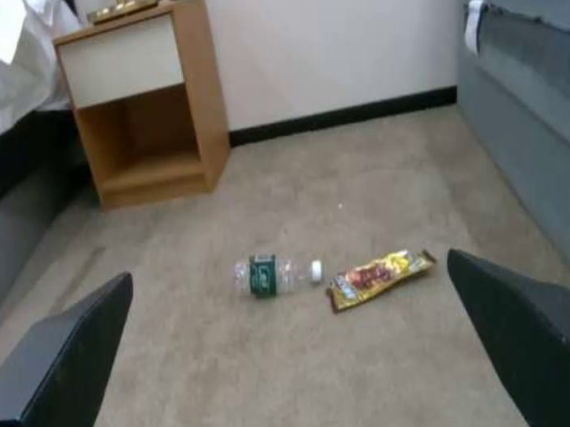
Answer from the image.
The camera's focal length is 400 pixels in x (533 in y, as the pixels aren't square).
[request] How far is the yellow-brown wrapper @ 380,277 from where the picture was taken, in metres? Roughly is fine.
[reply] 0.78 metres.
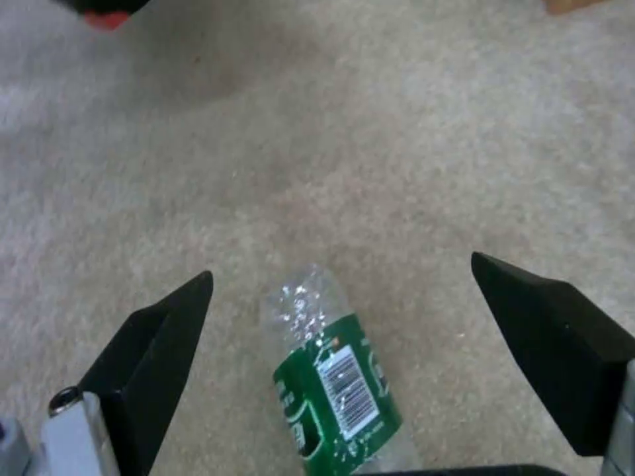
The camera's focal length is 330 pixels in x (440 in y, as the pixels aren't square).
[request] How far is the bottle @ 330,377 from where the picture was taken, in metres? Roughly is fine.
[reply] 0.17 metres.
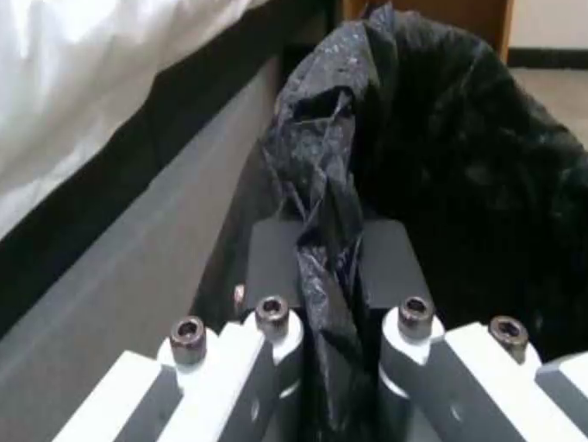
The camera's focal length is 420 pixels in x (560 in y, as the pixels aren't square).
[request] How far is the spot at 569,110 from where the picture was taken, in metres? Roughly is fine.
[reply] 1.08 metres.
